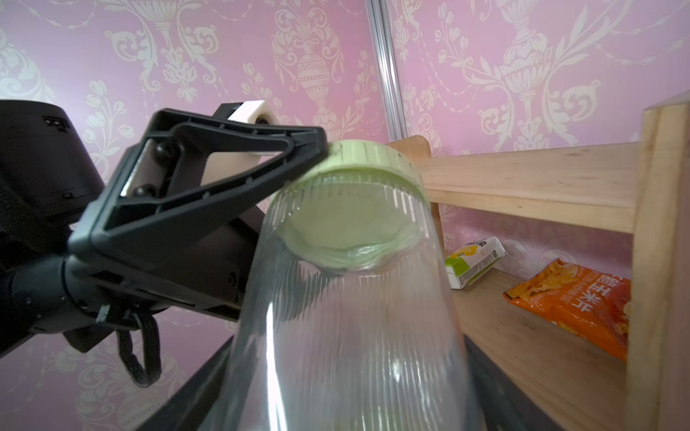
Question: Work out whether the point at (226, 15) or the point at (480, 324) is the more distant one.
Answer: the point at (226, 15)

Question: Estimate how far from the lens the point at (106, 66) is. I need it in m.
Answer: 0.430 meters

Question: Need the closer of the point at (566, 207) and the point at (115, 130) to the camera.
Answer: the point at (566, 207)

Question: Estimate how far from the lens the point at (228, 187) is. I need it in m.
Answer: 0.088 meters

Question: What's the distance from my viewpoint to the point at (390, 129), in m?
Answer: 0.693 meters

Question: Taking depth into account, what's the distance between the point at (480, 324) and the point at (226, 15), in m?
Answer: 0.710 meters

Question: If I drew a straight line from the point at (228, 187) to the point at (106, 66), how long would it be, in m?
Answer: 0.564 meters

